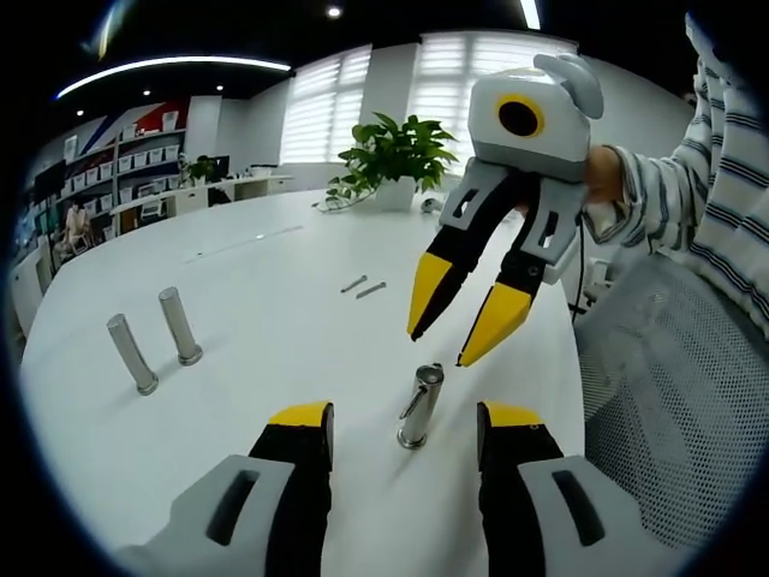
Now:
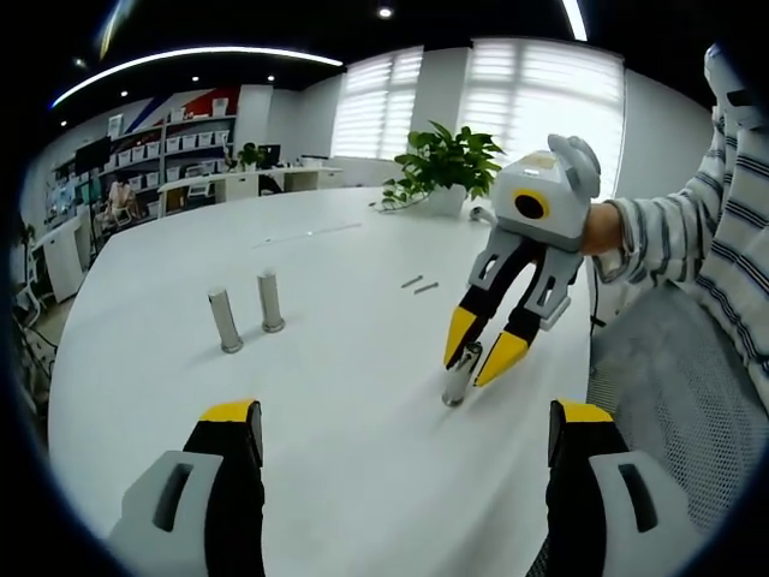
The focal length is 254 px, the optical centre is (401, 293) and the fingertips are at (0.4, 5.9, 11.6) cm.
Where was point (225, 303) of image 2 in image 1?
[126, 335]
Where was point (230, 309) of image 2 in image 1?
[134, 341]
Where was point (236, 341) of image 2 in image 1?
[150, 380]
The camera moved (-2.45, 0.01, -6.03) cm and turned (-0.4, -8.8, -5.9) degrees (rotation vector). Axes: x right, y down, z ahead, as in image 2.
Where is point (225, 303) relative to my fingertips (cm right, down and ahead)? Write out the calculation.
Same point in image 1: (126, 335)
Lens distortion: too large to triangulate
Estimated depth: about 18.5 cm
Right of the camera: about -15.5 cm
Down from the camera: about 0.9 cm
From the fingertips = (right, down, depth) - fingertips = (-15.5, 0.9, 18.5) - (0.4, 5.9, 11.6) = (-15.9, -5.0, 6.9) cm
Between the fingers? no
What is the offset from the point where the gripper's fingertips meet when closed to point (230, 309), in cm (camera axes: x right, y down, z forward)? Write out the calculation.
Same point in image 1: (134, 341)
Lens distortion: too large to triangulate
Estimated depth: about 19.4 cm
Right of the camera: about -15.7 cm
Down from the camera: about 1.5 cm
From the fingertips = (right, down, depth) - fingertips = (-15.7, 1.5, 19.4) - (0.4, 5.9, 11.6) = (-16.1, -4.4, 7.8) cm
Between the fingers? no
